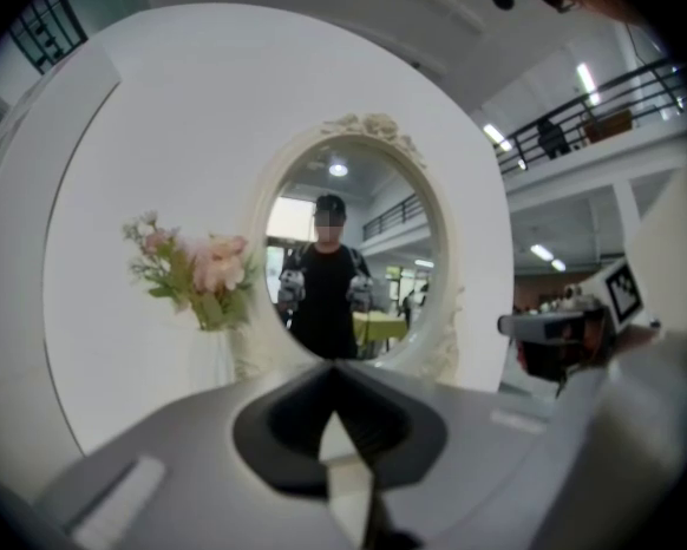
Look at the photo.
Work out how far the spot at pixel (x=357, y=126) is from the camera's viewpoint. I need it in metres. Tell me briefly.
The spot at pixel (x=357, y=126) has a depth from the camera of 0.366 metres.
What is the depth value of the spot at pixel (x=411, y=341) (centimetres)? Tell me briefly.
The distance between the lens and the spot at pixel (x=411, y=341) is 43.9 centimetres.
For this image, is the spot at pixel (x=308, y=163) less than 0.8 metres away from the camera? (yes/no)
yes
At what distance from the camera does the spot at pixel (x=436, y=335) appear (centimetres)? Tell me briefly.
The spot at pixel (x=436, y=335) sits 43.2 centimetres from the camera.
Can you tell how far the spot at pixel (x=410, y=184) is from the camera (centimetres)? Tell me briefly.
The range from the camera to the spot at pixel (x=410, y=184) is 47.4 centimetres.
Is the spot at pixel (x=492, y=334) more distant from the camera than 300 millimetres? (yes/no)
yes
